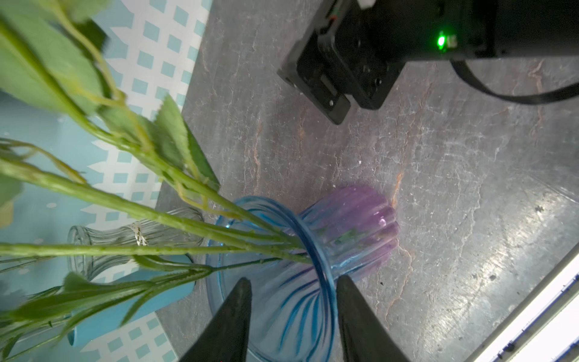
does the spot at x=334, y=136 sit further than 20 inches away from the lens Nope.
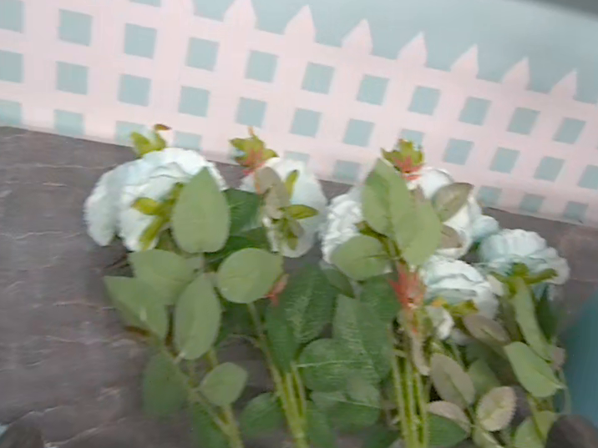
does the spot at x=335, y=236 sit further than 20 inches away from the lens Nope.
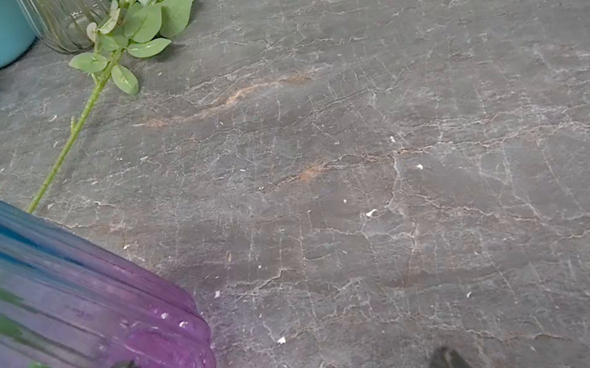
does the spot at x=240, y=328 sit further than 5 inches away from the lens Yep.
